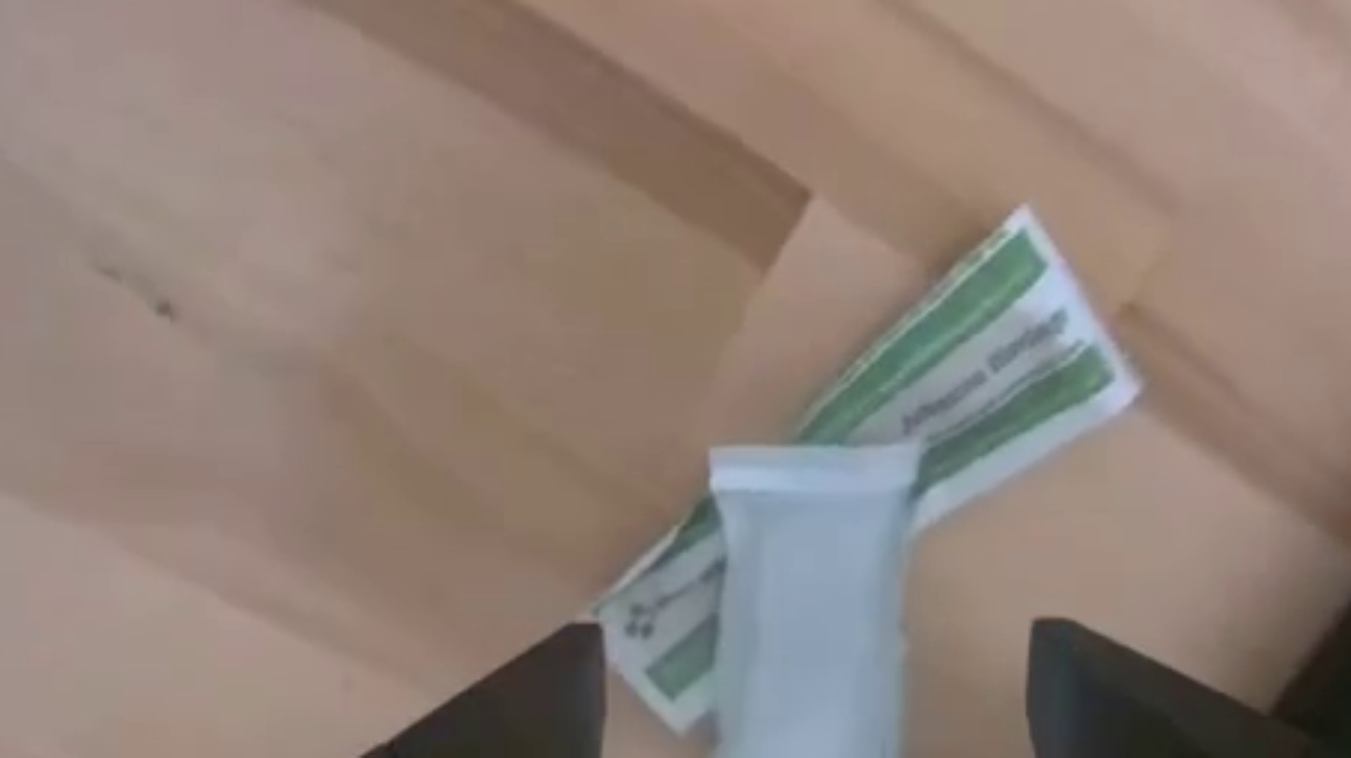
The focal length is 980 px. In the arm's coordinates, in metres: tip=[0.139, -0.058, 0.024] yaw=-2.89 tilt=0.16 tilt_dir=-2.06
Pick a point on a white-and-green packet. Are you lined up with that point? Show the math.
White-and-green packet: at (937, 386)
Where the gripper would land: (780, 550)
Error right in the image ≈ 0.024 m
Error up in the image ≈ 0.025 m
Image right, in the arm's axes = (cos(yaw), sin(yaw)) = (cos(-2.89), sin(-2.89)) = (-0.969, -0.249)
Image up, in the arm's axes = (-sin(yaw), cos(yaw)) = (0.249, -0.969)
Move = error right × image right + error up × image up = 0.024 × (-0.969, -0.249) + 0.025 × (0.249, -0.969) = (-0.017, -0.030) m
New position = tip + move = (0.139, -0.058) + (-0.017, -0.030) = (0.122, -0.088) m
Distance to move = √((-0.017)² + (-0.030)²) = 0.034 m
Lined up (within 0.02 m)? 0.034 ≥ 0.02, so no
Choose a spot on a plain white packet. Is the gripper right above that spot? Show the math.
Plain white packet: at (803, 702)
Where the gripper would land: (780, 550)
Error right in the image ≈ 0.005 m
Error up in the image ≈ -0.026 m
Image right, in the arm's axes = (cos(yaw), sin(yaw)) = (cos(-2.89), sin(-2.89)) = (-0.969, -0.249)
Image up, in the arm's axes = (-sin(yaw), cos(yaw)) = (0.249, -0.969)
Move = error right × image right + error up × image up = 0.005 × (-0.969, -0.249) + (-0.026) × (0.249, -0.969) = (-0.011, 0.024) m
New position = tip + move = (0.139, -0.058) + (-0.011, 0.024) = (0.128, -0.034) m
Distance to move = √((-0.011)² + 0.024²) = 0.026 m
Lined up (within 0.02 m)? 0.026 ≥ 0.02, so no
